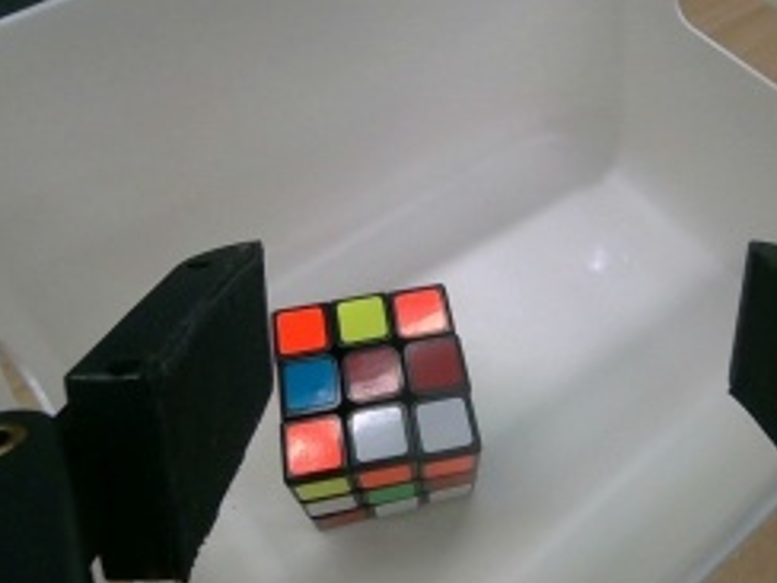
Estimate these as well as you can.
Depth-wise, of the white plastic bin and the colored cube, the nearer is the colored cube.
A gripper closing on the colored cube needs an opening of about 5.4 cm.
